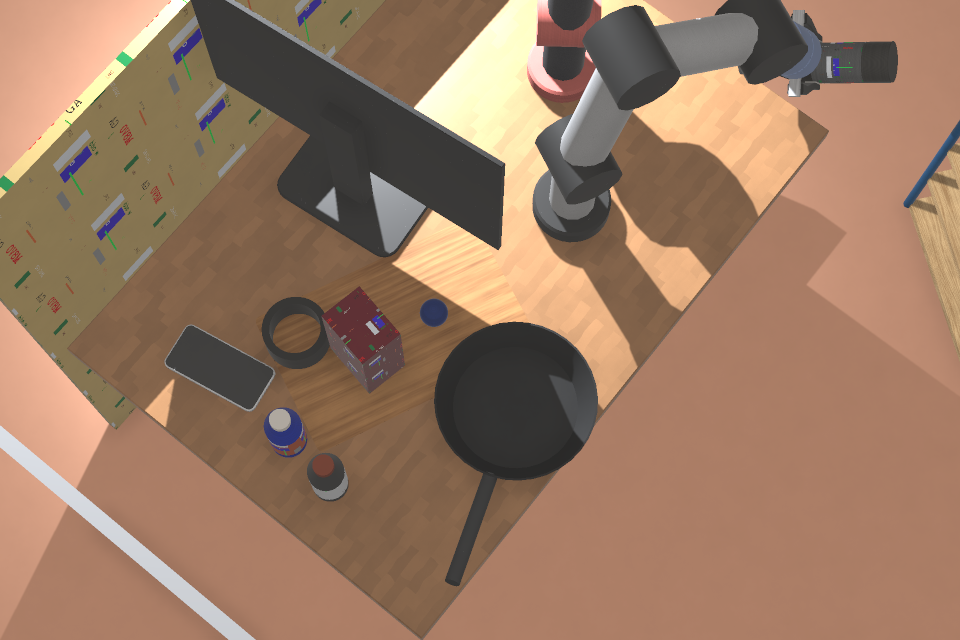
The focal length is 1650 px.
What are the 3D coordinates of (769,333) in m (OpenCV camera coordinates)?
(0.574, 0.027, 3.266)

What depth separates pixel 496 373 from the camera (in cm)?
246.3

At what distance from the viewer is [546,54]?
8.288ft

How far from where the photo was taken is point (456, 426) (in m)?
2.438

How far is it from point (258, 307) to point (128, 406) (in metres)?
0.780

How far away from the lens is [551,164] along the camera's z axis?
2346 mm

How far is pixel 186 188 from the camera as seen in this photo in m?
2.729

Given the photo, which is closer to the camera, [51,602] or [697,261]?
[697,261]

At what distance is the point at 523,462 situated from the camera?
2422 mm

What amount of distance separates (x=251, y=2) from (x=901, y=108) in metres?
1.533

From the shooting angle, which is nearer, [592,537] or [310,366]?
[310,366]

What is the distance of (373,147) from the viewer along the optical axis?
2.357m

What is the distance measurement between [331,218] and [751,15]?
728 mm

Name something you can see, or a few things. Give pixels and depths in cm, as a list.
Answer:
- monitor (359, 136): 231.4 cm
- box (364, 339): 231.0 cm

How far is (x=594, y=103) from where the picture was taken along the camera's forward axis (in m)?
2.178

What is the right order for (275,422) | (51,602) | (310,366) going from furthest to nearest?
(51,602)
(310,366)
(275,422)

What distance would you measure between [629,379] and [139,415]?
1.162 metres

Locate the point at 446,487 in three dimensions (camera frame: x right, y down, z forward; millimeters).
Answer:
(-49, 246, 2415)
